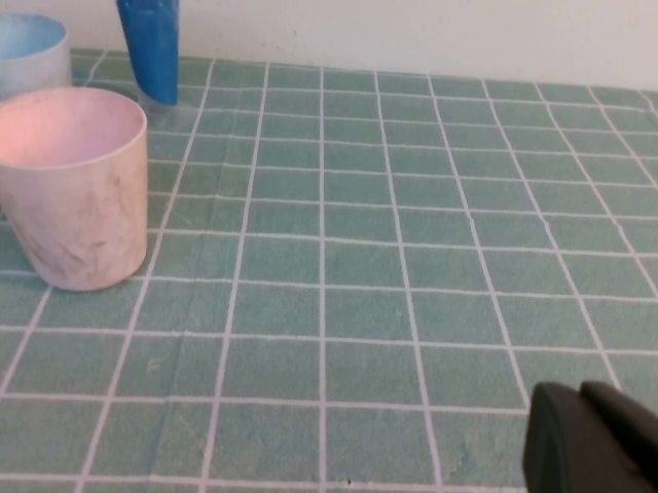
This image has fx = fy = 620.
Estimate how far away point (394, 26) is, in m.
0.53
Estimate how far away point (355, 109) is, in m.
0.49
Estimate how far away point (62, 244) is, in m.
0.28
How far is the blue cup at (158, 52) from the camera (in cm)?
41.8
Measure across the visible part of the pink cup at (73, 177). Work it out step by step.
Physical span ≈ 9.9 cm
Edge pixels: (73, 88), (73, 290)
Span in pixels = 290 − 88 = 202 px
